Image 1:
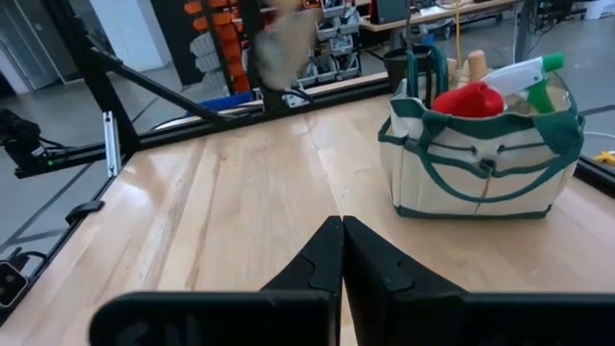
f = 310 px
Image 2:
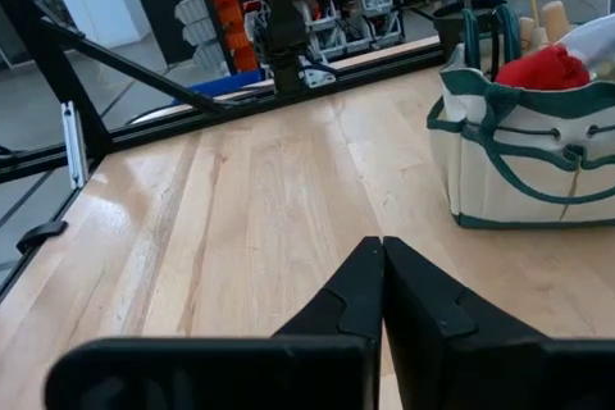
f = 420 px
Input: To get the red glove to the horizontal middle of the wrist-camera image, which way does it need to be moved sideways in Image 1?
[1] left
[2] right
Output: 1
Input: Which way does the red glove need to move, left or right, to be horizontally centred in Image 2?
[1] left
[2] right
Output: 1
